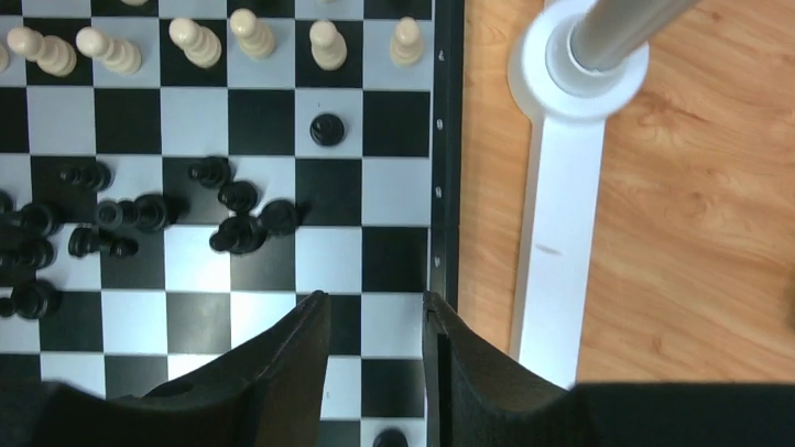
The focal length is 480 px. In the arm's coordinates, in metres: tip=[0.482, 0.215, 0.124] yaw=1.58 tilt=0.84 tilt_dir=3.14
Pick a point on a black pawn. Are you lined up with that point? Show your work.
Black pawn: at (328, 129)
Going straight down, the gripper lands at: (380, 275)
Offset right in the image ≈ -0.023 m
Offset up in the image ≈ 0.068 m
Image right, in the arm's axes = (cos(yaw), sin(yaw)) = (cos(1.58), sin(1.58)) = (-0.009, 1.000)
Image up, in the arm's axes = (-sin(yaw), cos(yaw)) = (-1.000, -0.009)
Move = offset right * image right + offset up * image up = -0.023 * (-0.009, 1.000) + 0.068 * (-1.000, -0.009) = (-0.068, -0.024) m
New position = tip + move = (0.482, 0.215) + (-0.068, -0.024) = (0.414, 0.191) m
Length of the move = sqrt((-0.068)^2 + (-0.024)^2) = 0.072 m
Lined up (within 0.02 m)? 0.072 >= 0.02, so no
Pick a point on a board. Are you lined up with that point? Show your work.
Board: at (160, 307)
Going straight down, the gripper lands at: (380, 275)
Offset right in the image ≈ -0.107 m
Offset up in the image ≈ -0.016 m
Image right, in the arm's axes = (cos(yaw), sin(yaw)) = (cos(1.58), sin(1.58)) = (-0.009, 1.000)
Image up, in the arm's axes = (-sin(yaw), cos(yaw)) = (-1.000, -0.009)
Move = offset right * image right + offset up * image up = -0.107 * (-0.009, 1.000) + (-0.016) * (-1.000, -0.009) = (0.017, -0.107) m
New position = tip + move = (0.482, 0.215) + (0.017, -0.107) = (0.499, 0.108) m
Length of the move = sqrt(0.017^2 + (-0.107)^2) = 0.108 m
Lined up (within 0.02 m)? 0.108 >= 0.02, so no
